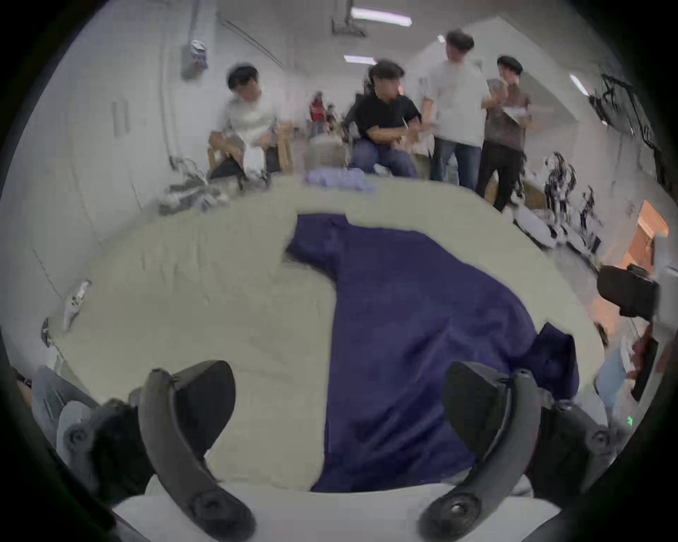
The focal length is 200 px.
For this image, determine the depth of point (375, 113). I need it in inches.
41.7 inches.
For this image, determine the depth of point (191, 139). I need it in inches.
54.5 inches.
For this image, determine the depth of point (395, 227). I need it in inches.
22.6 inches.
For this image, determine the depth of point (254, 296). I need it in inches.
14.0 inches.
For this image, determine the depth of point (236, 160). I need it in inches.
41.6 inches.
For this image, determine the depth of point (163, 270). I need it in inches.
15.4 inches.
Could you tell me how far apart point (236, 160) and point (254, 296) really are in inches?
45.4 inches.
